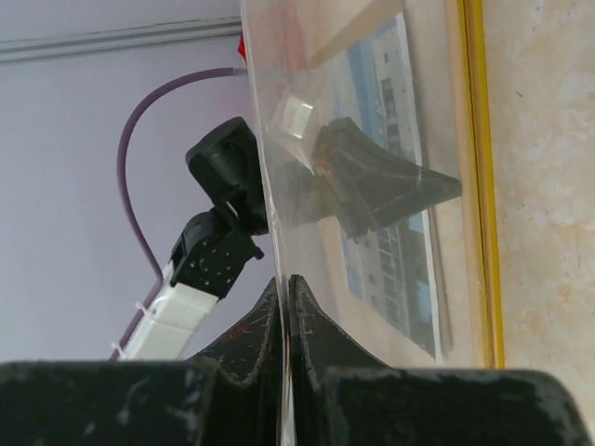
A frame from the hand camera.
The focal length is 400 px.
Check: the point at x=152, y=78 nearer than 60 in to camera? Yep
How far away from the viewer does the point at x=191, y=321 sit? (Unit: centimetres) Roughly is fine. Around 40 cm
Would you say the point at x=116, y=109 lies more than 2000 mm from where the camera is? Nope
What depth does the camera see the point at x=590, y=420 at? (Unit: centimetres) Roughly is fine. Around 30 cm
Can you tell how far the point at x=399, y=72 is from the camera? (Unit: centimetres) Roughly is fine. Around 43 cm
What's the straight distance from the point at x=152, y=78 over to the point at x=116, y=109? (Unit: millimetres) Around 97 mm
